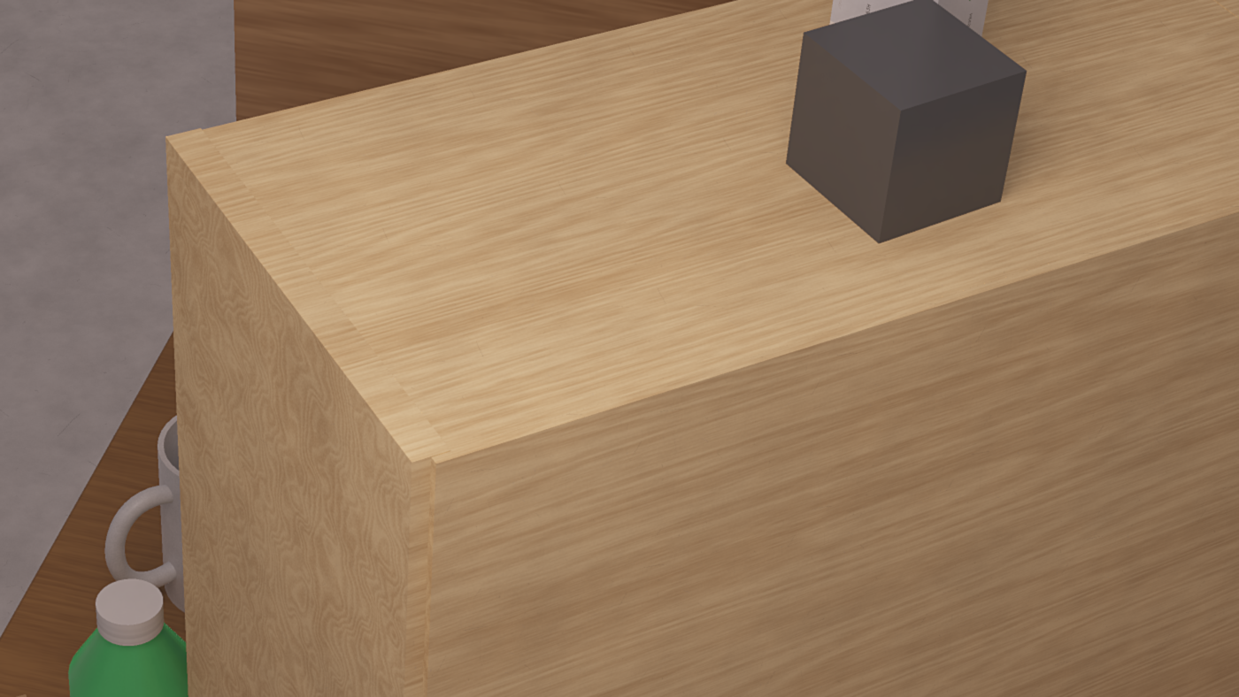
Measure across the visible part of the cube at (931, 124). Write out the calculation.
Real size ~ 8.3 cm
Edge pixels: (793, 106), (1013, 136)
Size in pixels = sqrt((1013 - 793)**2 + (136 - 106)**2) = 222 px
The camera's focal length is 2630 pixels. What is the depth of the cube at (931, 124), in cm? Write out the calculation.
Distance = focal length * real size / size in pixels = 2630 * 8.3 / 222 = 98.3 cm
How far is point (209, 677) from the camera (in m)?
1.148
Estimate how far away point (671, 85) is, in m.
1.055
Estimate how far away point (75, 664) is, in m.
1.205
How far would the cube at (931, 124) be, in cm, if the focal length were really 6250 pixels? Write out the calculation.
Distance = focal length * real size / size in pixels = 6250 * 8.3 / 222 = 233.7 cm
